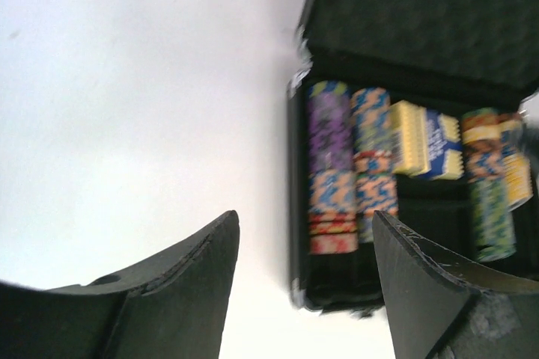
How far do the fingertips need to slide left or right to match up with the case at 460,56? Right: 15.8 centimetres.
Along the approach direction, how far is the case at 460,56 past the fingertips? 22.6 centimetres.
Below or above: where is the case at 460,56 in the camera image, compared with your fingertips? Above.
